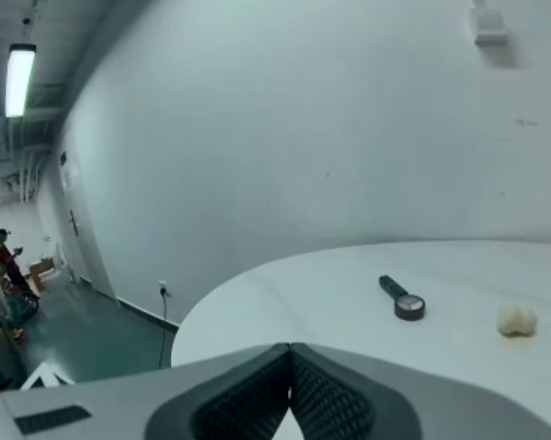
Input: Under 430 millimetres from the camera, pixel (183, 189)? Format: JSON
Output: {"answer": false}
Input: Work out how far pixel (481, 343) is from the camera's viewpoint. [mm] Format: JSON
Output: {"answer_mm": 206}
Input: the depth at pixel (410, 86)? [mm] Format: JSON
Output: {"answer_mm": 513}
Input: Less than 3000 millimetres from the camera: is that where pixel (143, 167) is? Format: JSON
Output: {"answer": true}
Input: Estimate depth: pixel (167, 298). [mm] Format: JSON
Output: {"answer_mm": 1458}
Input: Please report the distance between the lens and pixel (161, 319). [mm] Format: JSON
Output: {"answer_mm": 1621}
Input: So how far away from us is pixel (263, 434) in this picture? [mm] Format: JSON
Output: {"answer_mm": 77}
